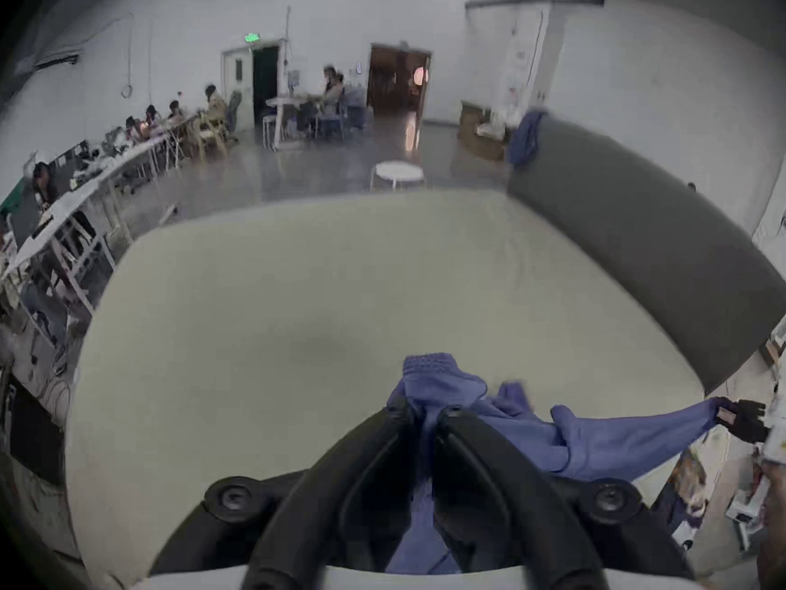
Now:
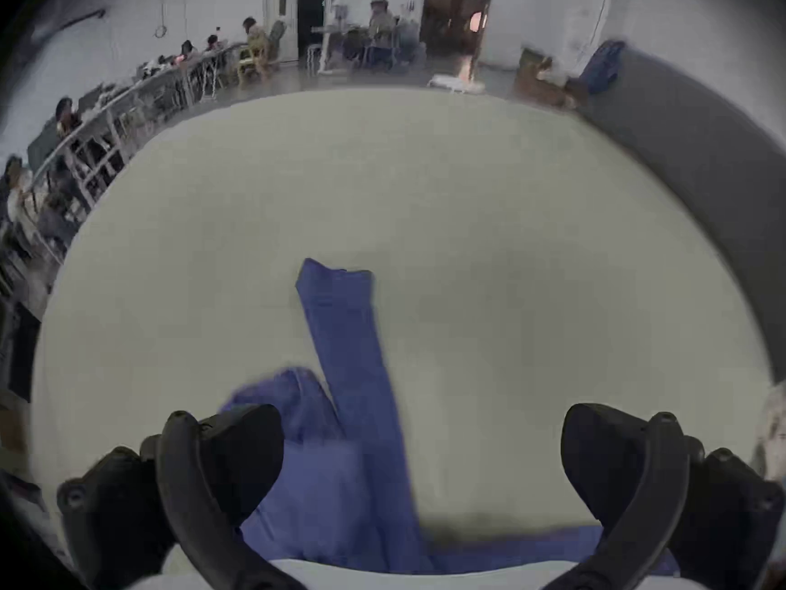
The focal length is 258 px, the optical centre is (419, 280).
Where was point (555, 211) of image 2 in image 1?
[459, 323]
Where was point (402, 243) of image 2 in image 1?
[362, 368]
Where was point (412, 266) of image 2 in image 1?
[369, 382]
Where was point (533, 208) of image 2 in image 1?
[443, 325]
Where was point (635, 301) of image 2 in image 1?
[513, 378]
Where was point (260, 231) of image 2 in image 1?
[277, 365]
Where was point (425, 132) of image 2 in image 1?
[370, 264]
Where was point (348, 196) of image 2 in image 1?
[326, 336]
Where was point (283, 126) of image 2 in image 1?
[263, 259]
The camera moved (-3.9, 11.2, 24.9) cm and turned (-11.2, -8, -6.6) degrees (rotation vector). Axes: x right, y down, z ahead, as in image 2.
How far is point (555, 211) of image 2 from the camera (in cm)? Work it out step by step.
Same point in image 1: (459, 323)
Lens distortion: too large to triangulate
Estimated depth ≈ 37.2 cm
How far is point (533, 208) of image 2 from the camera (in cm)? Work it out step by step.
Same point in image 1: (443, 325)
Lens distortion: too large to triangulate
Estimated depth ≈ 36.7 cm
